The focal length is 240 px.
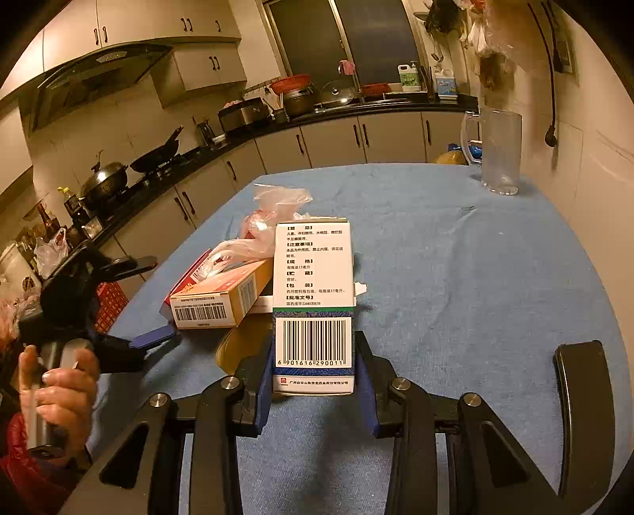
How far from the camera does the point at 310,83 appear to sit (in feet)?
4.670

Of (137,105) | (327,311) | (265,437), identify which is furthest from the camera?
(137,105)

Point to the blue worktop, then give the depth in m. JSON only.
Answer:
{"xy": [456, 277], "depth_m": 0.220}

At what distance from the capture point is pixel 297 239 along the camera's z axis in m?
0.108

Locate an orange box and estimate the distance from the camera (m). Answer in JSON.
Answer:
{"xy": [222, 297], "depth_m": 0.136}

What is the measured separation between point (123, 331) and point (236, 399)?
1.096ft

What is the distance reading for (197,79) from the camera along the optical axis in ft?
3.740

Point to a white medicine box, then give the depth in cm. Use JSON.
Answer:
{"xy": [313, 293], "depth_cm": 10.1}

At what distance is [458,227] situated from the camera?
277mm

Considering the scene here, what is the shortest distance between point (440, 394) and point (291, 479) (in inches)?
4.79

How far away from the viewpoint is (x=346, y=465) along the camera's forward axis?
4.82 inches

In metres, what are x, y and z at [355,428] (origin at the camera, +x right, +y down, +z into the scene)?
(0.030, 0.109, 0.143)

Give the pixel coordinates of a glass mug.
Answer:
(497, 150)

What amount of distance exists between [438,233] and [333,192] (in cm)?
22.0

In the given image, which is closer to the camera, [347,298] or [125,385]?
[347,298]

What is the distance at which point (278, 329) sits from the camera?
10.1 cm

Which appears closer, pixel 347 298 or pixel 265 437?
pixel 347 298

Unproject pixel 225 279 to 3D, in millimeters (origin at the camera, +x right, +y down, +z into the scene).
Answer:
(-62, 4, 166)

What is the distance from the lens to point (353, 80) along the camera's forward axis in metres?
1.392

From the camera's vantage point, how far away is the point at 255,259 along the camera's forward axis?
0.701ft

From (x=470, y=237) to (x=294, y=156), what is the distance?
1464mm
